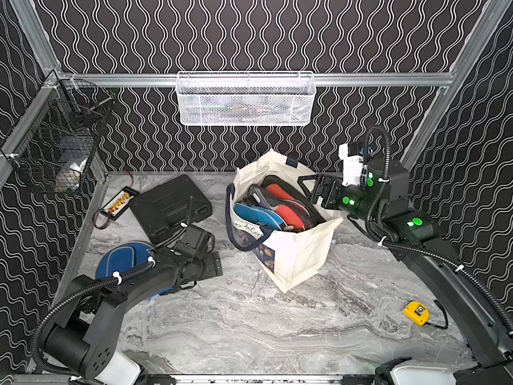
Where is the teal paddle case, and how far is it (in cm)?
(250, 213), 95.5 cm
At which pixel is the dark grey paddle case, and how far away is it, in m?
(275, 190), 0.994 m
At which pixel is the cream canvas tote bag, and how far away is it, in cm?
(272, 212), 87.8 cm
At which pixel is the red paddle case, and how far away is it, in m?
(295, 212), 0.878 m
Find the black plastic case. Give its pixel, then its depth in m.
(154, 209), 1.047 m
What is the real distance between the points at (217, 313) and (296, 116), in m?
0.61
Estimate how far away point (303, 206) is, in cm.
91.0
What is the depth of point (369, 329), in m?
0.86
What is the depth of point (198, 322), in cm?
87.5
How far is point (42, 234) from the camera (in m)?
0.90
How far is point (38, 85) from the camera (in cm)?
88.4
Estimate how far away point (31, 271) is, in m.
0.85
